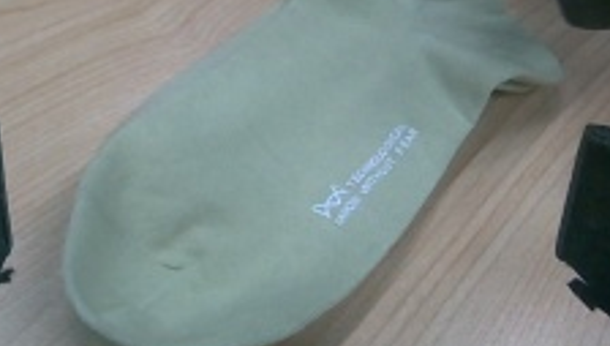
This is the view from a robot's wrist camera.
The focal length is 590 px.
The distance from the camera to the sock at 292,178 is 18 cm.
Given the spot at pixel 151,121 and the spot at pixel 254,14, the farther one from the lens is the spot at pixel 254,14.
Along the camera's viewing axis, the spot at pixel 317,336 is 16 cm out.
In camera coordinates, the spot at pixel 113,88 has a depth of 19 cm.
The range from the camera to the spot at pixel 409,83 is 20 cm.
Relative to the camera, the spot at pixel 219,268 sits at a depth of 16 cm.
Judging by eye, the spot at pixel 526,102 is 22 cm from the camera.
